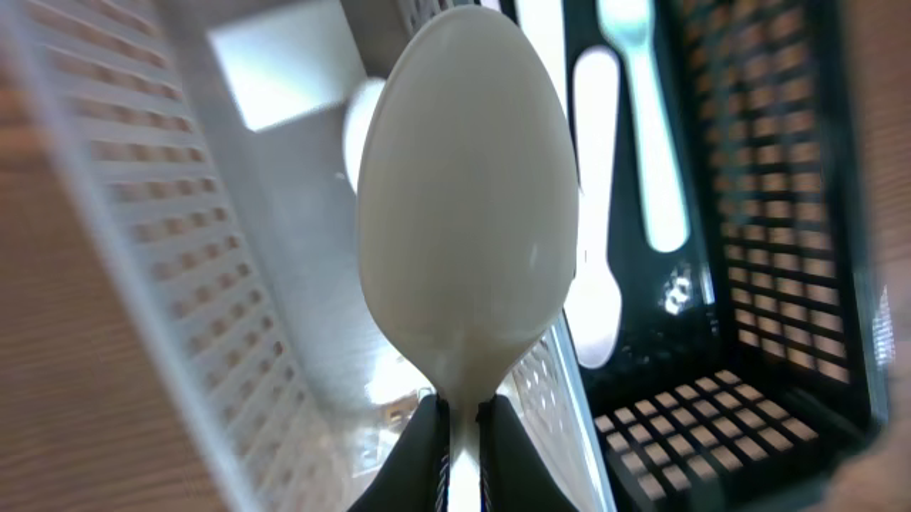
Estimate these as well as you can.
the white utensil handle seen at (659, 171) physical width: 1.8 cm
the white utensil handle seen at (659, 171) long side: 10.2 cm
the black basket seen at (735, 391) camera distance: 23.2 cm
